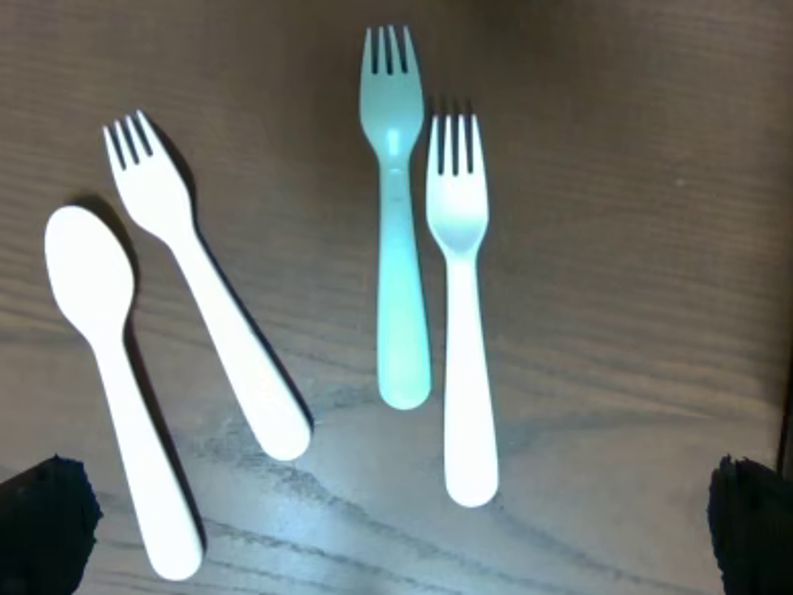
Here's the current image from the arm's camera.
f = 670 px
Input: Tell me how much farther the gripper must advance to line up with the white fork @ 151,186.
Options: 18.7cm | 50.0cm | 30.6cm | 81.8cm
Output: 18.7cm
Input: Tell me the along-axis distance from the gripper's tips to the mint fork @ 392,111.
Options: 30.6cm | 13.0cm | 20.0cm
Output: 20.0cm
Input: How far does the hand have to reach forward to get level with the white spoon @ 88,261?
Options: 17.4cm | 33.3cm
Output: 17.4cm
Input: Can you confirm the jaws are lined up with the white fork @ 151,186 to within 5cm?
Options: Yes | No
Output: No
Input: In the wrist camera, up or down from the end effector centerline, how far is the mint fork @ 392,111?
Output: up 0.8cm
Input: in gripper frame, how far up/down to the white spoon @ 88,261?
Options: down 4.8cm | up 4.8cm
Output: down 4.8cm
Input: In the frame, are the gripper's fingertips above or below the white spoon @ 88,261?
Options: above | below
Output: below
